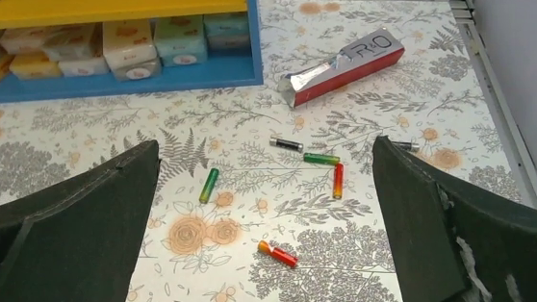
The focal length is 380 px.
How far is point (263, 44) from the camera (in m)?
0.626
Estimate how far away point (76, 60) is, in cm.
55.4
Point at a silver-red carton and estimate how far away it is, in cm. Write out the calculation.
Pixel: (344, 67)
Endpoints: (281, 92), (398, 41)
Apparent size = √((398 − 281)² + (92 − 41)²) = 128 px
True size ≈ 18.9 cm
Depth = focal length × true size ÷ apparent size = 380 × 18.9 ÷ 128 = 56.1 cm
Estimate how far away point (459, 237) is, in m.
0.082
